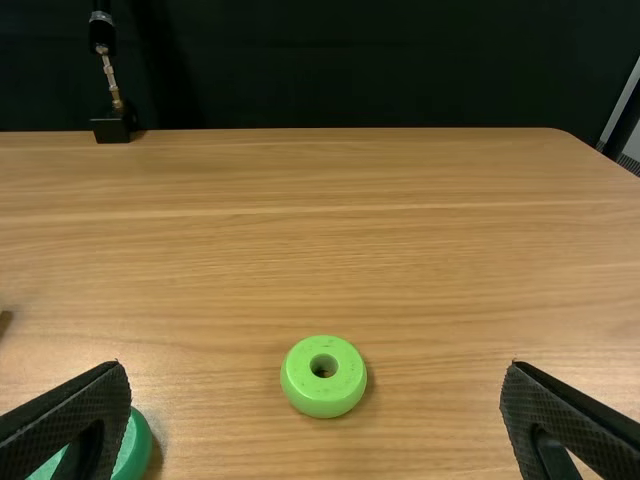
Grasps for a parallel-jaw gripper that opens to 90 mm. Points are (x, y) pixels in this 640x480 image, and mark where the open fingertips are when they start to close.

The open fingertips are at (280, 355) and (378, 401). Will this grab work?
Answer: Yes

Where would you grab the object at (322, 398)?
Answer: [[265, 377], [381, 387]]

